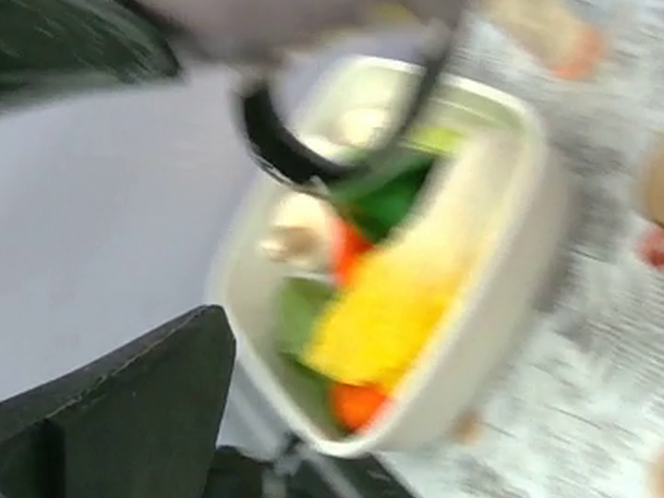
Operator: depth from camera for the white dish at 508,290
I need it in cm. A rough figure will do.
Robot: 50 cm.
Operator: depth from camera for the spot at pixel 502,325
I need it in cm. A rough figure will do.
Robot: 52 cm.
Operator: depth from camera for the spot at pixel 513,225
I need it in cm. A rough figure will do.
Robot: 48 cm.
Operator: depth from camera for the spot at pixel 28,456
I need it in cm. A rough figure will do.
Robot: 9 cm.
Operator: depth from camera for the spot at pixel 329,118
I need it in cm. A rough figure will do.
Robot: 77 cm.
